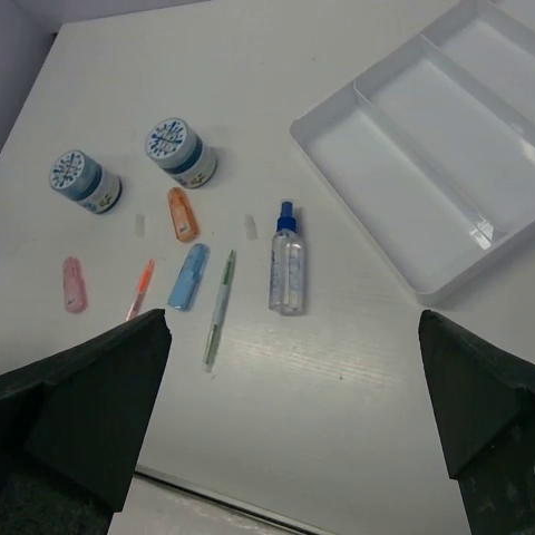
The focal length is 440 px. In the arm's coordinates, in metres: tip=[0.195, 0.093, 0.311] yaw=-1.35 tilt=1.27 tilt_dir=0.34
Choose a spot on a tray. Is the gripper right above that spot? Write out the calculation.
Tray: pixel (516, 103)
Spot straight below the gripper: (414, 395)
Error right in the image ~ 0.134 m
Error up in the image ~ 0.302 m
Image right, in the arm's axes = (cos(yaw), sin(yaw)) = (cos(-1.35), sin(-1.35)) = (0.219, -0.976)
Image up, in the arm's axes = (-sin(yaw), cos(yaw)) = (0.976, 0.219)
Move = error right * image right + error up * image up = 0.134 * (0.219, -0.976) + 0.302 * (0.976, 0.219) = (0.324, -0.065) m
New position = tip + move = (0.195, 0.093) + (0.324, -0.065) = (0.519, 0.028) m
Length of the move = sqrt(0.324**2 + (-0.065)**2) = 0.330 m
Lined up (within 0.02 m)? 0.330 >= 0.02, so no
